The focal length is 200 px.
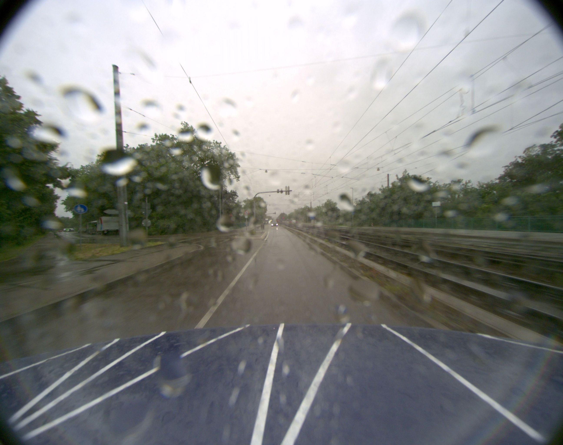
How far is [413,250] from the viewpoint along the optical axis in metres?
8.29

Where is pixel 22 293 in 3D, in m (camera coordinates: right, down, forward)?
(-6.32, 1.67, 4.80)

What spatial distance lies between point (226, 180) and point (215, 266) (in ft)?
119

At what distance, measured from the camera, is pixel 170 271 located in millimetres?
7019

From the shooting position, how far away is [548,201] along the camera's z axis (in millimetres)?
22381

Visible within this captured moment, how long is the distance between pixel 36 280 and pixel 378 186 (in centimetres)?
5033

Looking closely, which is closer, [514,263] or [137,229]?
[514,263]

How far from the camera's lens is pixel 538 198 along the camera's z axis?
2259 centimetres

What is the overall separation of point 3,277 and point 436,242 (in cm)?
1880

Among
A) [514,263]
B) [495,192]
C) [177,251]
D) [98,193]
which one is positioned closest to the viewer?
[514,263]

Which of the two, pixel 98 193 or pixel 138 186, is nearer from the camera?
pixel 138 186

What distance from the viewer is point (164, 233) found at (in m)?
32.4

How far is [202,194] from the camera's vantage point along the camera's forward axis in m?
34.4

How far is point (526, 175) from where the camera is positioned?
30.6m

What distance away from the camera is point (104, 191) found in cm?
3572

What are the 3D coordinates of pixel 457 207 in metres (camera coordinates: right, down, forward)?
(27.79, -2.74, 31.42)

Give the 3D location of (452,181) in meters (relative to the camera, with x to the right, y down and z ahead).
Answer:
(47.87, -11.97, 55.63)

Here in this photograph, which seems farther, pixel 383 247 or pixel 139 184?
pixel 139 184

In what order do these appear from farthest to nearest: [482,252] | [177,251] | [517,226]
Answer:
[517,226], [177,251], [482,252]

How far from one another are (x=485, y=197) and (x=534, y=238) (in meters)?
22.4

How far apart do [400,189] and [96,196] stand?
194ft

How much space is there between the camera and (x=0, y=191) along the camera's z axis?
12.7m

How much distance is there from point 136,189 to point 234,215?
17099 mm
